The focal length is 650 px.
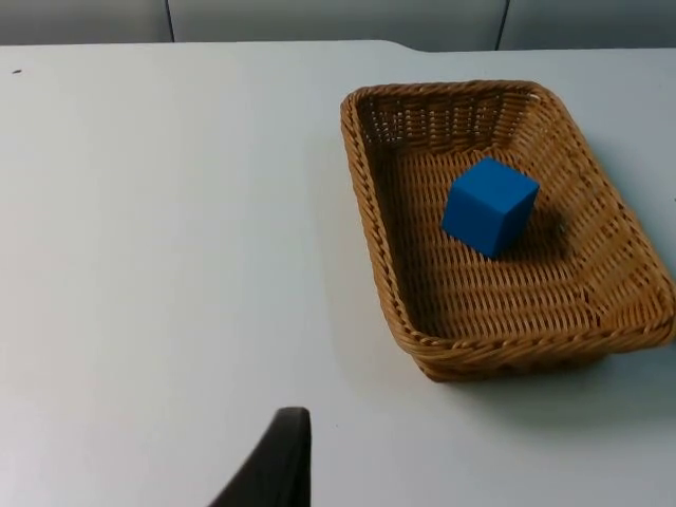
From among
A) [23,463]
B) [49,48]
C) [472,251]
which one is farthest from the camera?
[49,48]

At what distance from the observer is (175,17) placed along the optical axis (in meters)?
0.801

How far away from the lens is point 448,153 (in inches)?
24.66

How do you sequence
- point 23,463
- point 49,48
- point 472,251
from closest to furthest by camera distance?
point 23,463
point 472,251
point 49,48

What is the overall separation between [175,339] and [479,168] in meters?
0.273

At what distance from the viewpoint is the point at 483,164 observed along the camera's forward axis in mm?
529

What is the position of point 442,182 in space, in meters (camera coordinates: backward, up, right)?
(-0.598, 0.077, 0.092)

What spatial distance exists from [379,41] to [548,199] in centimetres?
32.4

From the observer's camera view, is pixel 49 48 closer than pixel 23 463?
No

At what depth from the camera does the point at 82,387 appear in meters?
0.453

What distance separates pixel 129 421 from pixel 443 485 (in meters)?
0.211

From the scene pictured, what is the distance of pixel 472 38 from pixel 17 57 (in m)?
0.541

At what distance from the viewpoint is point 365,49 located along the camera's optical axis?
2.518 ft

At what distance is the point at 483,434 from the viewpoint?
1.442ft

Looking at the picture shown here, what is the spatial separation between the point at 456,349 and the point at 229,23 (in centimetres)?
57.7

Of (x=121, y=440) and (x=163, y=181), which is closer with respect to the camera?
(x=121, y=440)

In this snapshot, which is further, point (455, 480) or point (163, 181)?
point (163, 181)

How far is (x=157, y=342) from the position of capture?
0.480 m

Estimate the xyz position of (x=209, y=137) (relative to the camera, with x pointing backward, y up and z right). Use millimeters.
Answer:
(-644, 126, -131)

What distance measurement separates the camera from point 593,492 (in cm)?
41.6

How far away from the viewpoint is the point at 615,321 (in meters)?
0.471

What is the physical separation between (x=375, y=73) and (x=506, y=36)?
0.212 metres

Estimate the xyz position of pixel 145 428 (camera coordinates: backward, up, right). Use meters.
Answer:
(-0.434, -0.108, -0.131)
